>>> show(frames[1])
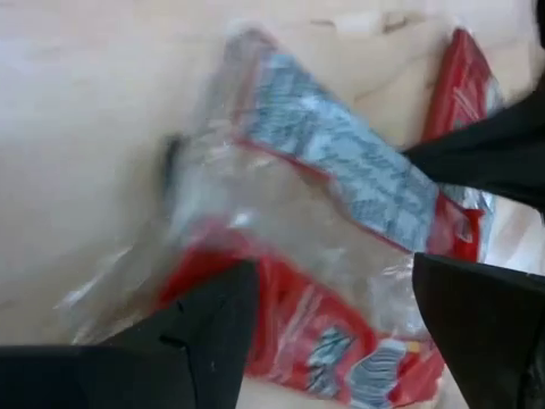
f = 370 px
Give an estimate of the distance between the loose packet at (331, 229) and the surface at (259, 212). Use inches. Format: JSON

{"estimate_in": 1.2}

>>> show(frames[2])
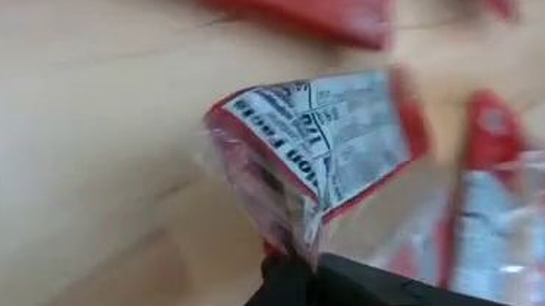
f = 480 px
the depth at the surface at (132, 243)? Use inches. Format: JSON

{"estimate_in": 5.9}

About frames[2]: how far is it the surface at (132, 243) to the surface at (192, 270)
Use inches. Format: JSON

{"estimate_in": 0.9}

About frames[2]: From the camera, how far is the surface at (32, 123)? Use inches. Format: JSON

{"estimate_in": 5.4}

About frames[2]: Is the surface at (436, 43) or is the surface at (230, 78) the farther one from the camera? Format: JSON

{"estimate": "surface at (436, 43)"}

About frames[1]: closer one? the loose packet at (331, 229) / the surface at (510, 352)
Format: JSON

{"estimate": "surface at (510, 352)"}

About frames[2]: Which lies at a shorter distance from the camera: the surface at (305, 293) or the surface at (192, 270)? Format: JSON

{"estimate": "surface at (305, 293)"}

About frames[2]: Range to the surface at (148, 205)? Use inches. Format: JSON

{"estimate_in": 6.1}

